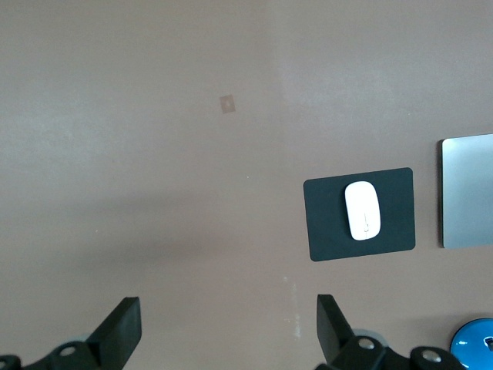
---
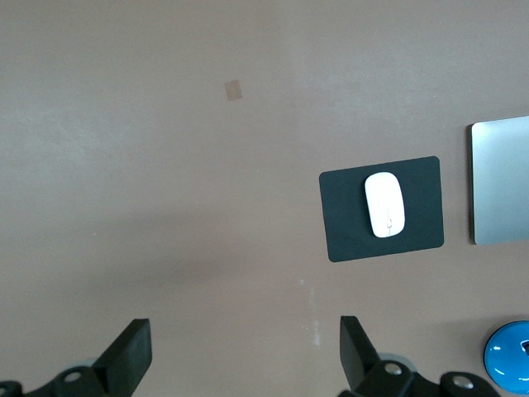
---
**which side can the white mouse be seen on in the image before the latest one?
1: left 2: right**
2

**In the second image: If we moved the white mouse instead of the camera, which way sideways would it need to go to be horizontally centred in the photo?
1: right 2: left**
2

